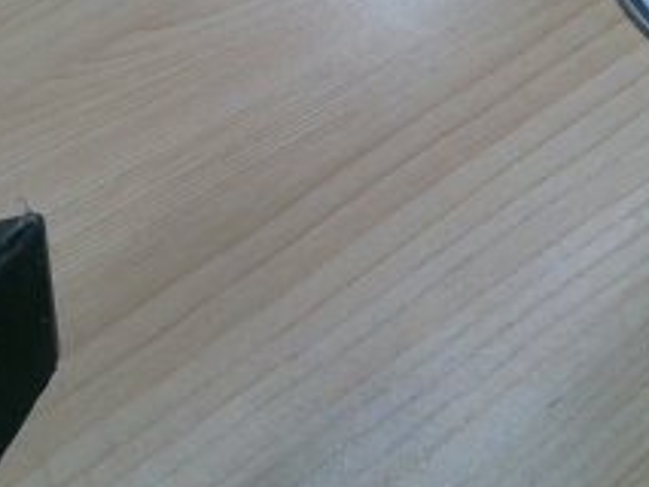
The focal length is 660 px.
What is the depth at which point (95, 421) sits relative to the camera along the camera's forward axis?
162mm

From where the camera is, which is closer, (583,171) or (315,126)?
(583,171)

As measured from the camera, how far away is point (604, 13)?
0.682 feet

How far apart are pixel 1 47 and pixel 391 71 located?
0.502 ft

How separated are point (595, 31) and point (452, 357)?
0.382ft

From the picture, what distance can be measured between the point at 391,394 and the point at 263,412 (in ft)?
0.099

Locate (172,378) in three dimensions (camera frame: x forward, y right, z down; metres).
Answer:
(0.165, -0.038, 0.034)

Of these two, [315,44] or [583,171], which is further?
[315,44]

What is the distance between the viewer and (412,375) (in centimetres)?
15.7

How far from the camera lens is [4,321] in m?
0.080

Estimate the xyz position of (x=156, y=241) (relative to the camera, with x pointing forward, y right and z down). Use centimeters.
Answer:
(18.7, -4.8, -0.1)

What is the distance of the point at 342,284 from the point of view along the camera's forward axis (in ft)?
0.563

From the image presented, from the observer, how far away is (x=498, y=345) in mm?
157

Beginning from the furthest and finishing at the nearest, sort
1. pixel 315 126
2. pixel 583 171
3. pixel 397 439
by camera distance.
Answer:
pixel 315 126, pixel 583 171, pixel 397 439

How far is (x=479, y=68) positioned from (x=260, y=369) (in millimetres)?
113

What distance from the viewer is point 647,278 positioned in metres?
0.161

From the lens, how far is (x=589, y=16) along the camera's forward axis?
20.8 cm

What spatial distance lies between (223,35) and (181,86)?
0.027 meters

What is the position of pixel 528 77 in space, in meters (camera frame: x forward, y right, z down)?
(0.199, 0.061, -0.050)

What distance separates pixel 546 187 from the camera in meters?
0.178

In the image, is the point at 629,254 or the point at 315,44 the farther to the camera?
the point at 315,44

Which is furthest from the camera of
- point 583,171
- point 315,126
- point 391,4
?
point 391,4

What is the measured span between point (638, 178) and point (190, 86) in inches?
5.45
